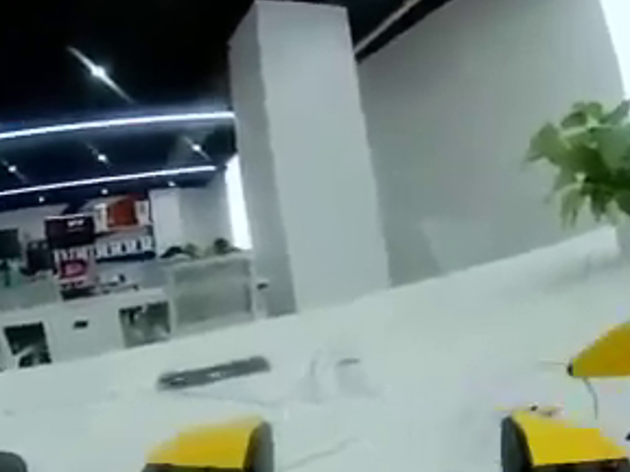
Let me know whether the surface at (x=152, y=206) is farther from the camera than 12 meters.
No
